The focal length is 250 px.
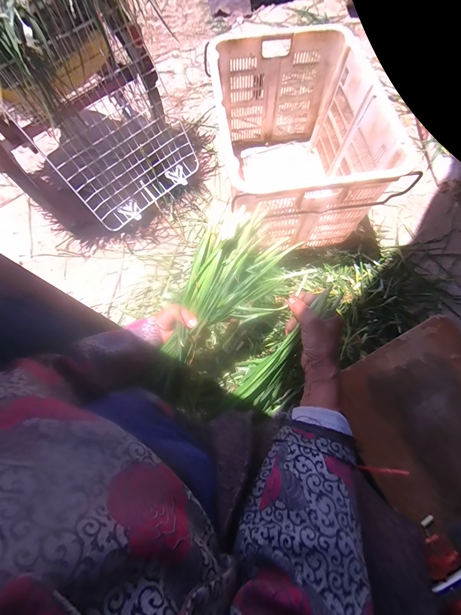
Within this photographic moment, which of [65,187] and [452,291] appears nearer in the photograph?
[452,291]

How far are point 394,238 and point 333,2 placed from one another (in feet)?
6.086

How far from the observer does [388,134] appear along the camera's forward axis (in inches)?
28.67

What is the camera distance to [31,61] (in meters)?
0.603

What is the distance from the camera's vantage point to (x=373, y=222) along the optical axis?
104.1 cm

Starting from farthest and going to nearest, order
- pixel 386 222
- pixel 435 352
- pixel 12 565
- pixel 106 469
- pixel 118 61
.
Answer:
pixel 386 222, pixel 118 61, pixel 435 352, pixel 106 469, pixel 12 565

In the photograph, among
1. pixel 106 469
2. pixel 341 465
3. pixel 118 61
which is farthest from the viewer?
pixel 118 61

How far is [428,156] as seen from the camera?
115.5 centimetres

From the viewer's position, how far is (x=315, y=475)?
0.277m

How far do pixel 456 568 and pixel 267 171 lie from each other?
1.296m

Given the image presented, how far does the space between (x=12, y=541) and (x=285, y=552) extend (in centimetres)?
22.9

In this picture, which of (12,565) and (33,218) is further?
(33,218)

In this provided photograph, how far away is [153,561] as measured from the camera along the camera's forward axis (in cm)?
18.0

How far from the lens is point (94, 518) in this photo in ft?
0.542

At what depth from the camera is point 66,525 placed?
154 millimetres

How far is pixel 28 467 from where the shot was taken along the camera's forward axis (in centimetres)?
16.9

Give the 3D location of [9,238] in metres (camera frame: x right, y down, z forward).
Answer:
(-0.888, -0.277, 1.020)

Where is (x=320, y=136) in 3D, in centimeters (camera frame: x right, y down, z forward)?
(39.9, -75.5, 111.7)

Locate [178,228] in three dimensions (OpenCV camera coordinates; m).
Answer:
(-0.211, -0.322, 1.034)

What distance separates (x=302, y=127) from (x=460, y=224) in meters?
0.810

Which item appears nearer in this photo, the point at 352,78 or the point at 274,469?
the point at 274,469

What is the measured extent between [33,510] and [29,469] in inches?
1.08

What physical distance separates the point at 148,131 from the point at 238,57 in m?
0.436
